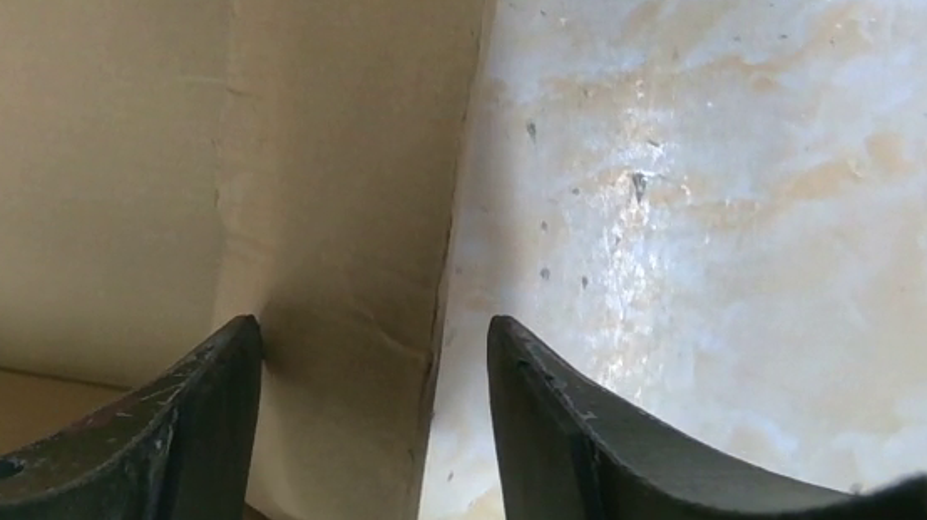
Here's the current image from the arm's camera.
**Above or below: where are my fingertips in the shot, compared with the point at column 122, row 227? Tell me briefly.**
The fingertips appear below the point at column 122, row 227 in the shot.

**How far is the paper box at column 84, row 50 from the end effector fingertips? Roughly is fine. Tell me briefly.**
About 11 centimetres.

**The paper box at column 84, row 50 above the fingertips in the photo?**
Yes.

